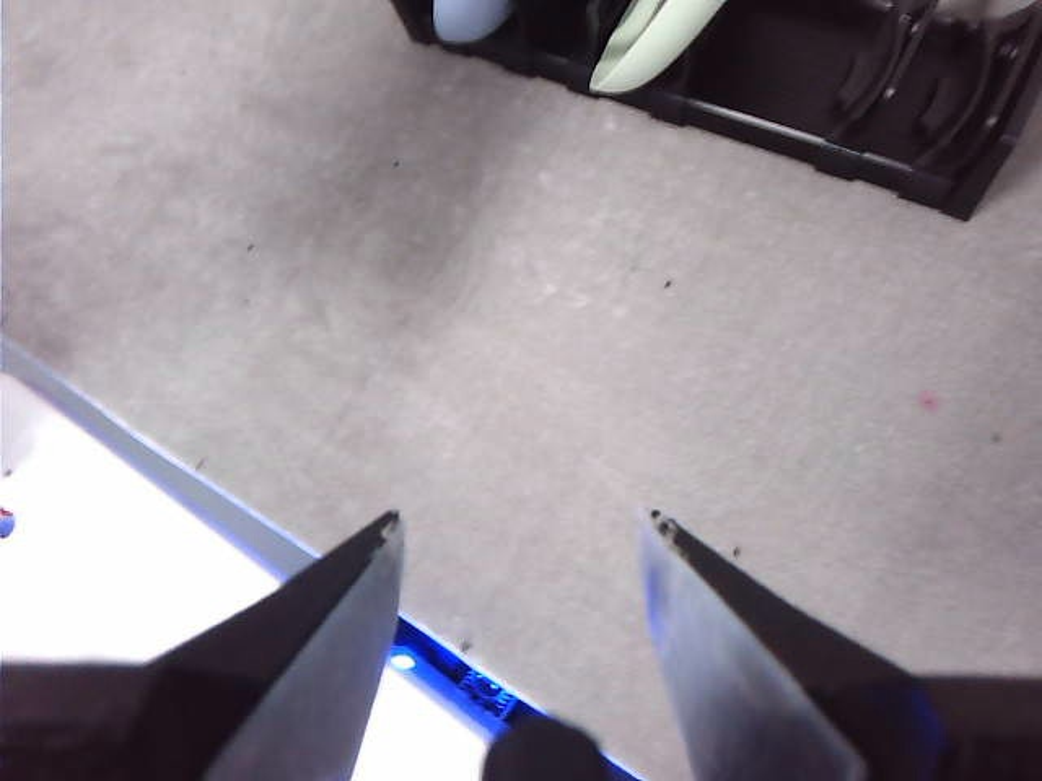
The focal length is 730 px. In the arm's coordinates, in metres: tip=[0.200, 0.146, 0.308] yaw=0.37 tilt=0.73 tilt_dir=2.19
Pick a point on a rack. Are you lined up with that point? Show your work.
Rack: at (816, 96)
Going straight down, the gripper lands at: (640, 608)
Offset right in the image ≈ 0.121 m
Offset up in the image ≈ 0.309 m
Image right, in the arm's axes = (cos(yaw), sin(yaw)) = (cos(0.37), sin(0.37)) = (0.932, 0.362)
Image up, in the arm's axes = (-sin(yaw), cos(yaw)) = (-0.362, 0.932)
Move = offset right × image right + offset up × image up = 0.121 × (0.932, 0.362) + 0.309 × (-0.362, 0.932) = (0.001, 0.332) m
Target = tip + move = (0.200, 0.146) + (0.001, 0.332) = (0.201, 0.478) m
Length of the move = √(0.001² + 0.332²) = 0.332 m
Lined up (within 0.02 m)? 0.332 ≥ 0.02, so no
